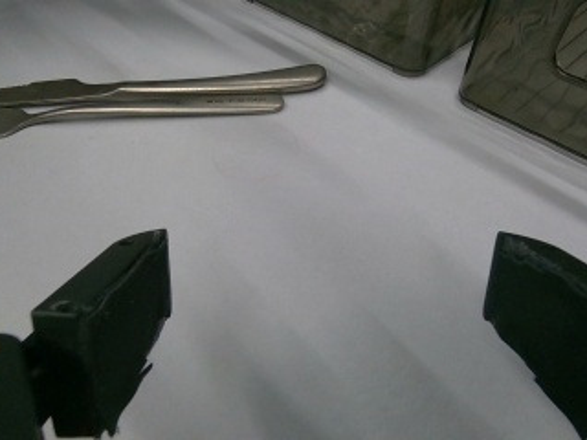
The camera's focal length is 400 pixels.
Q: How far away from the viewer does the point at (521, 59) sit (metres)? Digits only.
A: 0.163
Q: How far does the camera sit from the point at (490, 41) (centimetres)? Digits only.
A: 16.8
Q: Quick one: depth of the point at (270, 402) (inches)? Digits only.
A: 4.5
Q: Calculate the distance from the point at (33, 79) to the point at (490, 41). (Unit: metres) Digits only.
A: 0.242
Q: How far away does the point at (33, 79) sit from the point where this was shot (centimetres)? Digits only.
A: 22.8
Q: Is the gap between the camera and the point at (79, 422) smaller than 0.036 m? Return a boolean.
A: false
